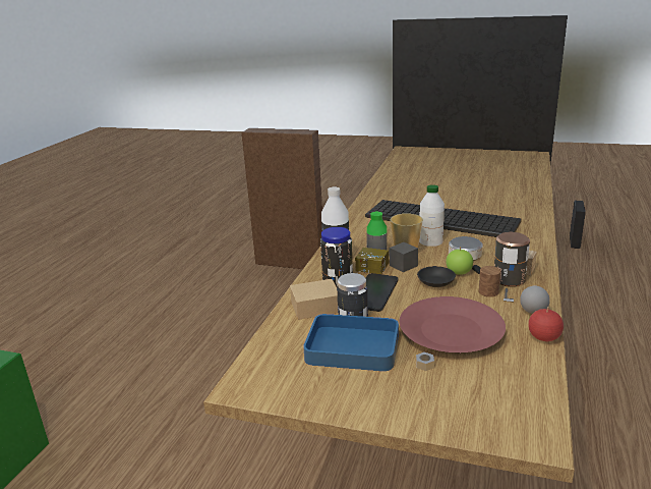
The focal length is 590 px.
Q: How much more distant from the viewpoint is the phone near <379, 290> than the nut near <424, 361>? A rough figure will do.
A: 1 ft
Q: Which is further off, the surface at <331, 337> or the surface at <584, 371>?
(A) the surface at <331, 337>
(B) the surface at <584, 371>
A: B
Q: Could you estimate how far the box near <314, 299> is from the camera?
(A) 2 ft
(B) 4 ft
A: B
